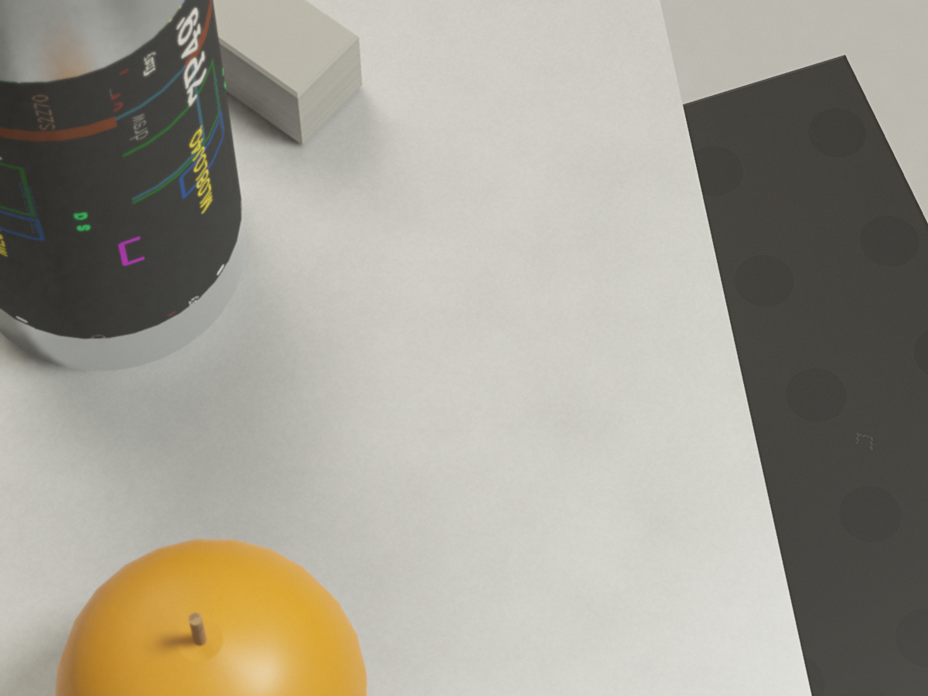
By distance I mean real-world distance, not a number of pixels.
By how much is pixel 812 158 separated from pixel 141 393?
0.407 metres

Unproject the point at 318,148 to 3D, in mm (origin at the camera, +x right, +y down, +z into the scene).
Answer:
(-33, -45, 687)

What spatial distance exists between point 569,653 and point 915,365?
372 mm

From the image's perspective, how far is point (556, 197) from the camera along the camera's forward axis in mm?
681

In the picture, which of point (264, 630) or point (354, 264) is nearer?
point (264, 630)

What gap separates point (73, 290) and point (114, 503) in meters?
0.049

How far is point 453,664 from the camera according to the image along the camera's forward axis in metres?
0.629

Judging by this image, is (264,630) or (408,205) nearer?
(264,630)

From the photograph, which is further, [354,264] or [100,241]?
[354,264]

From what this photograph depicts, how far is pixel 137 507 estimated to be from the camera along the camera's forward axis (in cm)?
64.6

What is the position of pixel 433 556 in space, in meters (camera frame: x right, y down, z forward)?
(-0.006, 0.044, 0.640)

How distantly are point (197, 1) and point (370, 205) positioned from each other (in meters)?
0.114

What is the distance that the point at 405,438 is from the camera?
0.653 meters

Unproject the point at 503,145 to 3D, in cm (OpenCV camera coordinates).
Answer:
(0.9, -4.6, 68.7)

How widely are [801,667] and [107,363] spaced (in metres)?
0.162

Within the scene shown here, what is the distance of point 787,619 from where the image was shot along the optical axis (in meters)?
0.633

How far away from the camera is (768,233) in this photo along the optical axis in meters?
1.000

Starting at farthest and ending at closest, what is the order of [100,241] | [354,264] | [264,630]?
[354,264]
[100,241]
[264,630]

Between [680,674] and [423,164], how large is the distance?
134 millimetres

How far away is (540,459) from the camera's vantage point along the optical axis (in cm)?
65.1

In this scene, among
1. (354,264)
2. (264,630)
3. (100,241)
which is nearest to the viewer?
(264,630)

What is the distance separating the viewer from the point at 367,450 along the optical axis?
652mm

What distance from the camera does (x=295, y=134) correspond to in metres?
0.685
